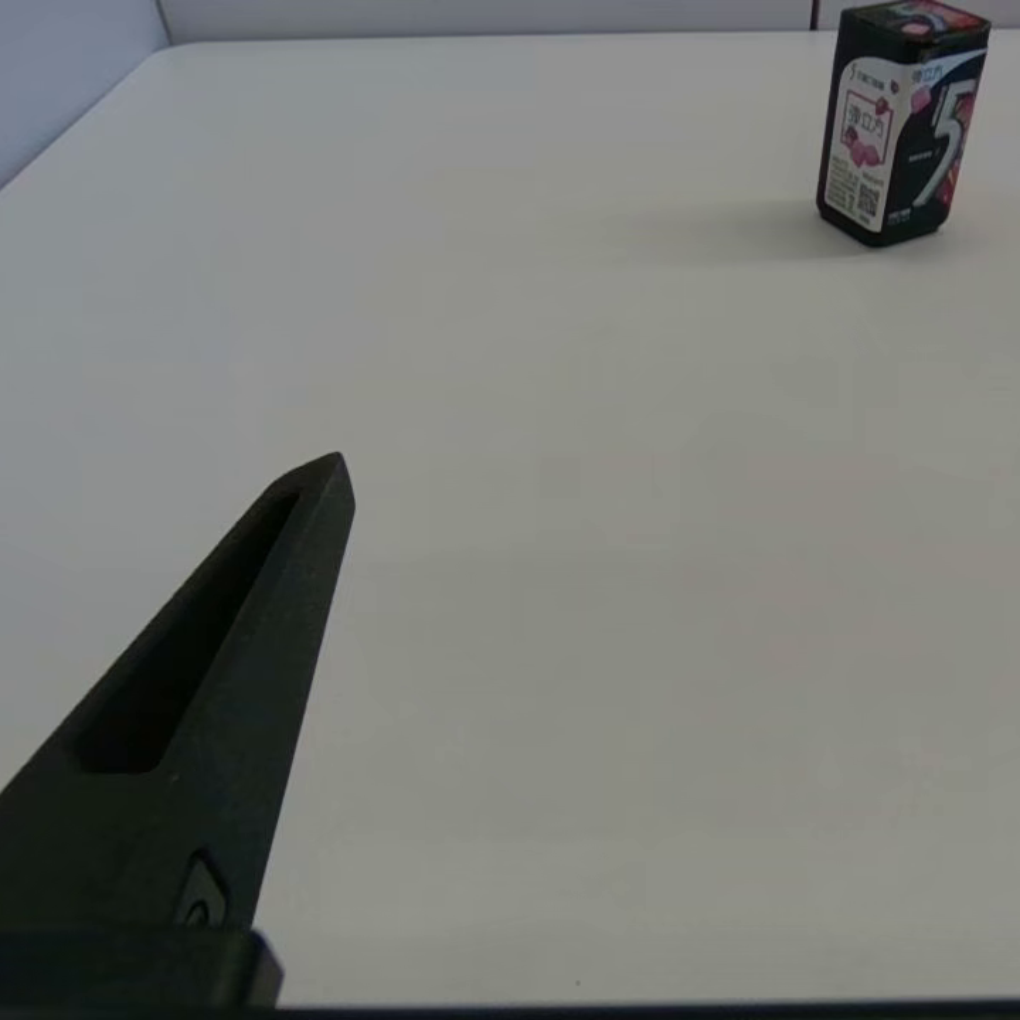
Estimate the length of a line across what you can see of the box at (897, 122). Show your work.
Actual span ≈ 5.1 cm
Edges: (829, 112), (966, 133)
Span in the image = √((966 − 829)² + (133 − 112)²) = 139 px
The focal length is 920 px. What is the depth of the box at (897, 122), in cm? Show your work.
Depth = focal length × actual span ÷ span in the image = 920 × 5.1 ÷ 139 = 33.8 cm
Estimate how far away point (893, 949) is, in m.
0.166
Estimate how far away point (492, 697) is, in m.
0.208
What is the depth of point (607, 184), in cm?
40.7
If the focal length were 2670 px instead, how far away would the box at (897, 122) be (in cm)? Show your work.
Depth = focal length × actual span ÷ span in the image = 2670 × 5.1 ÷ 139 = 98.0 cm
